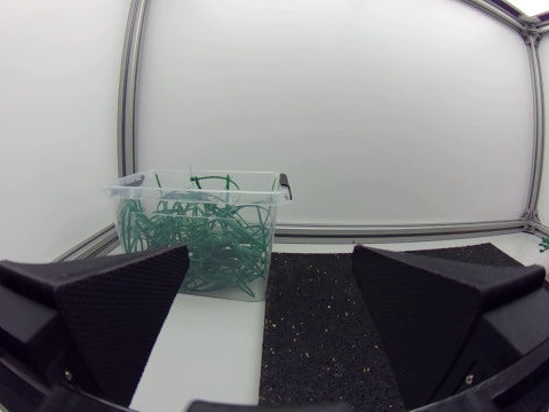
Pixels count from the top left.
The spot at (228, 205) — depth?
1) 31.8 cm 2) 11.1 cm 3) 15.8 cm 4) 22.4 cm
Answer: 1
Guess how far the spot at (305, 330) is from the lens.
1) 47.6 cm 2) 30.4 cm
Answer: 2
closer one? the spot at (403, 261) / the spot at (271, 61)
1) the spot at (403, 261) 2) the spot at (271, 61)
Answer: 1
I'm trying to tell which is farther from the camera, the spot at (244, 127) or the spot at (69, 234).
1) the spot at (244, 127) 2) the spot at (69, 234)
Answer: 1
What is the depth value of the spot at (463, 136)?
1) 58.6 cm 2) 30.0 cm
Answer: 1
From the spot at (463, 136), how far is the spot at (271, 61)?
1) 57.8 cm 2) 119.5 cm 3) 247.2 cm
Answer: 1
